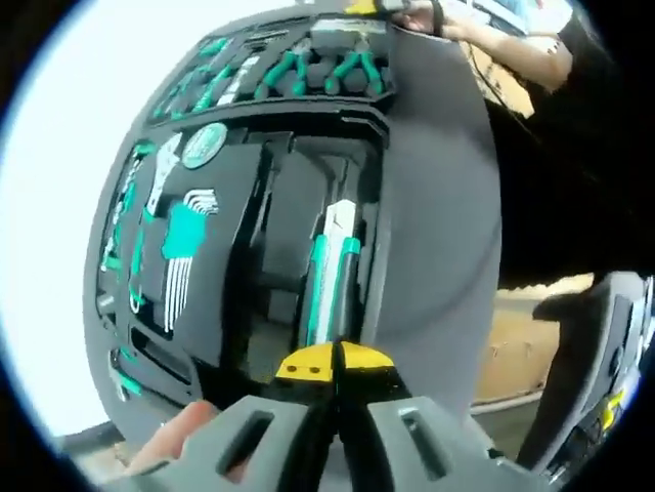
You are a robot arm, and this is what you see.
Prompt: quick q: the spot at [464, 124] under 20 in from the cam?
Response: Yes.

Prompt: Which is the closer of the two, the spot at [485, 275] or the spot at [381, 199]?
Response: Looks like the spot at [381, 199].

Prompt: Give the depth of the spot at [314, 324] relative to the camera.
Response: Roughly 5.2 in.

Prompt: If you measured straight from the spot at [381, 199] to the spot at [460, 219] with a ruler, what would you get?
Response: Close to 3.6 in.

